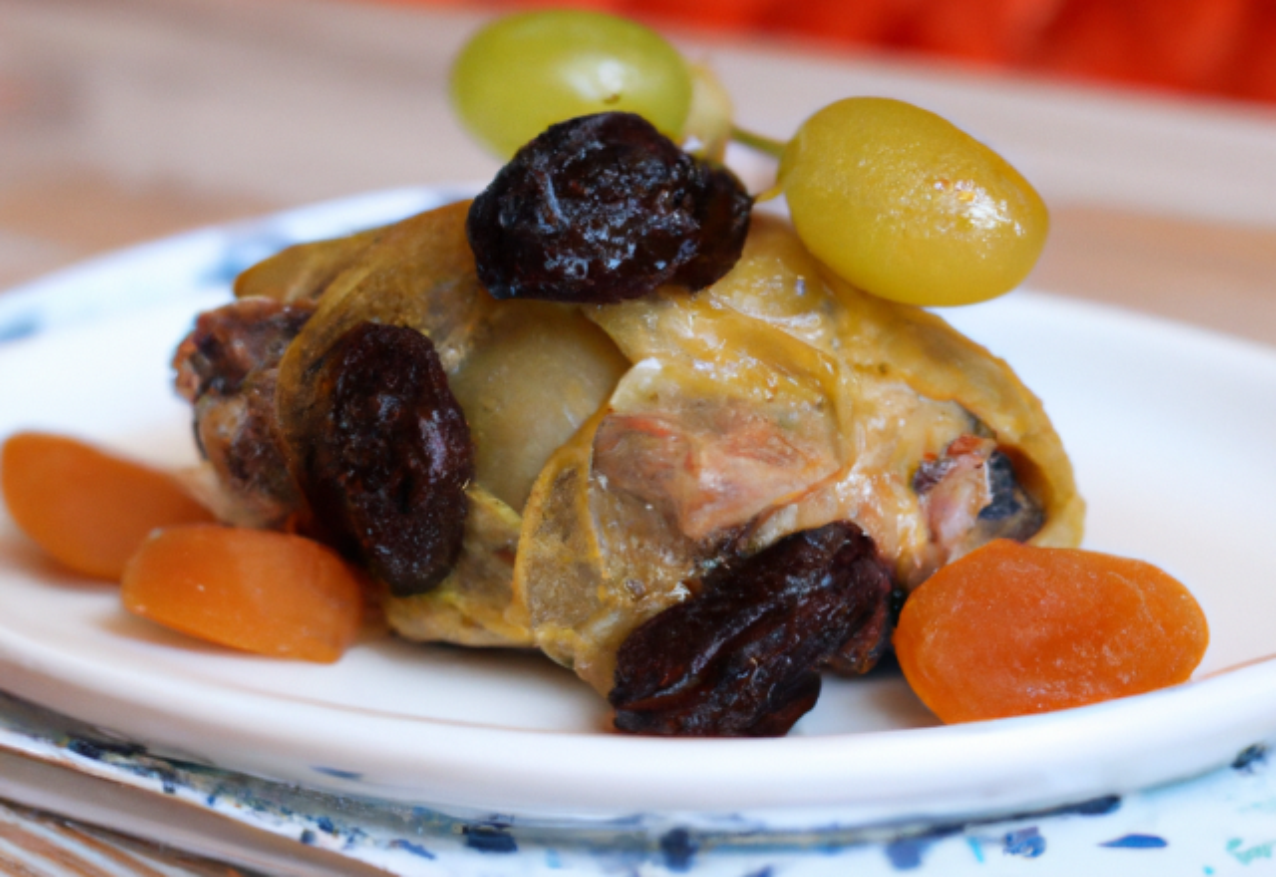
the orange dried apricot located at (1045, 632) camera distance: 0.21 m
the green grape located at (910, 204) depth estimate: 0.22 m
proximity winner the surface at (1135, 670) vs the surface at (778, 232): the surface at (1135, 670)
